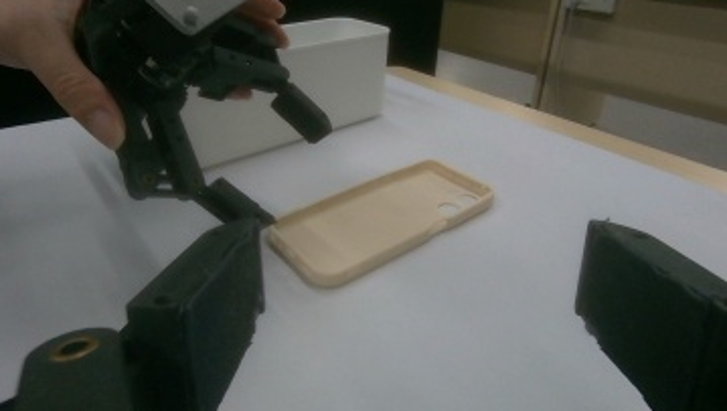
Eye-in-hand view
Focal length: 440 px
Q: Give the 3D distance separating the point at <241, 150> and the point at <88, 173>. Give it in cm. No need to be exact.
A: 14 cm
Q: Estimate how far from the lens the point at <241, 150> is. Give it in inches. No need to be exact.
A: 16 in
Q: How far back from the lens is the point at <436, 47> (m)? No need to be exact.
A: 1.52 m
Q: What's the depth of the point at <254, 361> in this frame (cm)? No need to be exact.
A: 23 cm
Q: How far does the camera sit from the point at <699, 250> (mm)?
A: 302 mm
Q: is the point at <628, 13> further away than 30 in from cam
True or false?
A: true
